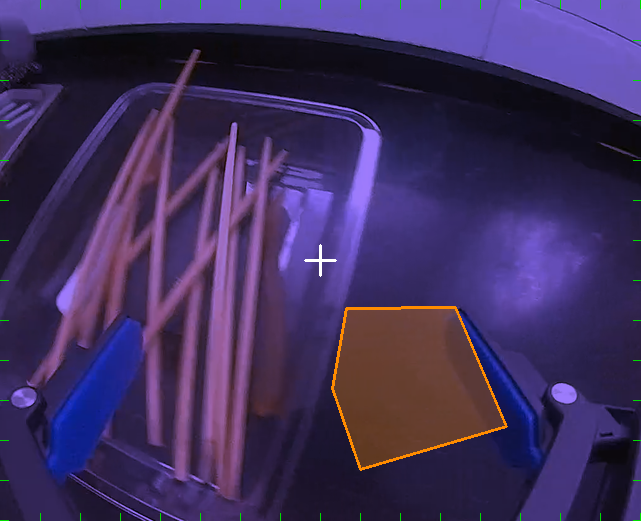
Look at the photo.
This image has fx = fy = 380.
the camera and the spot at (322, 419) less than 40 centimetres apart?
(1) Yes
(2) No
1
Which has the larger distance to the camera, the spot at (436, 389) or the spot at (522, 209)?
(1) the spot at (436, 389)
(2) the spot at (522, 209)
2
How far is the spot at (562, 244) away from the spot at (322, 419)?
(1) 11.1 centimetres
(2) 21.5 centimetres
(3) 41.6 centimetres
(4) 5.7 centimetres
2
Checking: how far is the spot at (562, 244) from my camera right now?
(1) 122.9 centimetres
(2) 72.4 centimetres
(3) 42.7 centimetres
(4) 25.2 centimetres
4
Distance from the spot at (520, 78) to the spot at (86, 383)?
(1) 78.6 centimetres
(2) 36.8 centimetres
2
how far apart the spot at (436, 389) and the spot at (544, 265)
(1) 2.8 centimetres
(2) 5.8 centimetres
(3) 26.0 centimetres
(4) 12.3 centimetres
4
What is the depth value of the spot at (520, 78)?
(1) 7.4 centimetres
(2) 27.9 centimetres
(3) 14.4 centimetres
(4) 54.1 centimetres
2
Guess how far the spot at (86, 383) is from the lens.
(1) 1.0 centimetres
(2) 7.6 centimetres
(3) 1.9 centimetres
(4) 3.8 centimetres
2
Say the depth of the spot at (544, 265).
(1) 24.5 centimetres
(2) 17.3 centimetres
1
